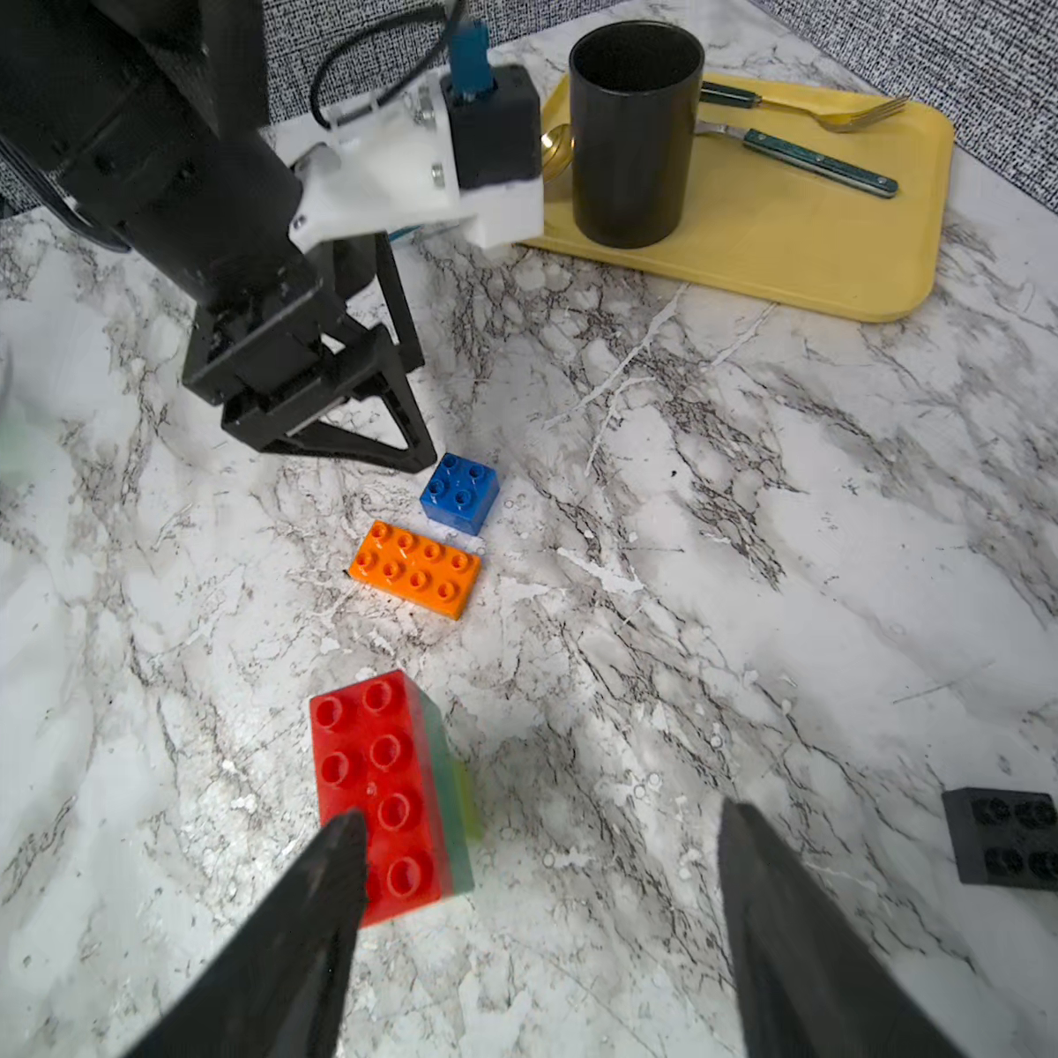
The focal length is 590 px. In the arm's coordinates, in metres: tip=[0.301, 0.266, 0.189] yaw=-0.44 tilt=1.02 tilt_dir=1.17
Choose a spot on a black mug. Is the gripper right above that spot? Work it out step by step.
Black mug: at (637, 63)
Where the gripper would land: (563, 883)
Error right in the picture: about 0.057 m
Error up in the picture: about 0.429 m
Picture right, in the arm's axes = (cos(yaw), sin(yaw)) = (cos(-0.44), sin(-0.44)) = (0.905, -0.426)
Picture up, in the arm's axes = (-sin(yaw), cos(yaw)) = (0.426, 0.905)
Move = error right * picture right + error up * picture up = 0.057 * (0.905, -0.426) + 0.429 * (0.426, 0.905) = (0.234, 0.364) m
Goal = tip + move = (0.301, 0.266) + (0.234, 0.364) = (0.535, 0.630) m
Distance to move = sqrt(0.234^2 + 0.364^2) = 0.433 m
Lined up (within 0.02 m)? 0.433 >= 0.02, so no
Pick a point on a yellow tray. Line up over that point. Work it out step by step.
Yellow tray: at (784, 236)
Where the gripper would land: (563, 883)
Error right in the picture: about 0.160 m
Error up in the picture: about 0.368 m
Picture right, in the arm's axes = (cos(yaw), sin(yaw)) = (cos(-0.44), sin(-0.44)) = (0.905, -0.426)
Picture up, in the arm's axes = (-sin(yaw), cos(yaw)) = (0.426, 0.905)
Move = error right * picture right + error up * picture up = 0.160 * (0.905, -0.426) + 0.368 * (0.426, 0.905) = (0.302, 0.265) m
Goal = tip + move = (0.301, 0.266) + (0.302, 0.265) = (0.603, 0.531) m
Distance to move = sqrt(0.302^2 + 0.265^2) = 0.402 m
Already lined up (within 0.02 m)? 0.402 >= 0.02, so no
